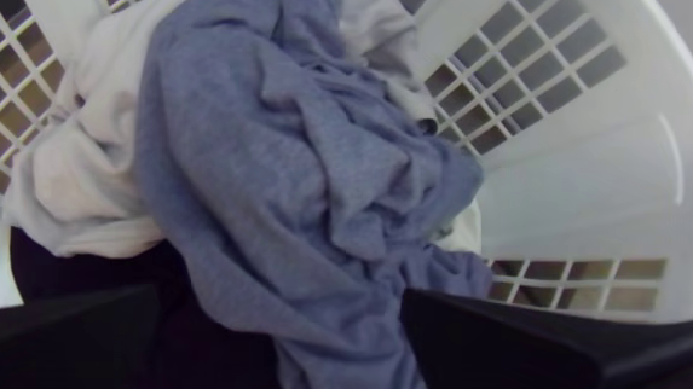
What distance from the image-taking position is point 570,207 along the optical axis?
281mm

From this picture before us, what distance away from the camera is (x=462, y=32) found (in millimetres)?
273

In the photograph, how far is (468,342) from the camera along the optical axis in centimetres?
8.1

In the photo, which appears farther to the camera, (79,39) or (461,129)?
(461,129)

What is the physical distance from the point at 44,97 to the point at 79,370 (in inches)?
9.36

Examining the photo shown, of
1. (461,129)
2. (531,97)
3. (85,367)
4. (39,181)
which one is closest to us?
(85,367)

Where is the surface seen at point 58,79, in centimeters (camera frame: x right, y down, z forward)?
(-18.8, -7.8, 22.1)

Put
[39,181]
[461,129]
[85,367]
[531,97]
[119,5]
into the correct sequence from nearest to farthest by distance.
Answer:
1. [85,367]
2. [39,181]
3. [119,5]
4. [531,97]
5. [461,129]

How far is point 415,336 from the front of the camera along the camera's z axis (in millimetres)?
104

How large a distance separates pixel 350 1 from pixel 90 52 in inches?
6.62

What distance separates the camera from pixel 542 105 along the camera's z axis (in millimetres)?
272

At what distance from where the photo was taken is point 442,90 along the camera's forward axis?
0.318 meters

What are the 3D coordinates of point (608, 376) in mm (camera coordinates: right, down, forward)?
(38, 25, 46)

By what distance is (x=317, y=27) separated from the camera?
224mm

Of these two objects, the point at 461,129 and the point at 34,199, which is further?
the point at 461,129

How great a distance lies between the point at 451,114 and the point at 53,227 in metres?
0.298

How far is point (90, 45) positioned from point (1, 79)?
60 mm

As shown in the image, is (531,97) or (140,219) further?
(531,97)

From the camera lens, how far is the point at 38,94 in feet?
0.693

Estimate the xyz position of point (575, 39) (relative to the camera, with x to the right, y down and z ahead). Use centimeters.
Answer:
(14.9, -9.6, 22.4)

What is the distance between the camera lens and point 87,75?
200 mm

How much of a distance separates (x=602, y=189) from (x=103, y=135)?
1.054 feet

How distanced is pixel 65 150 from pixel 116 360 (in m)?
0.172
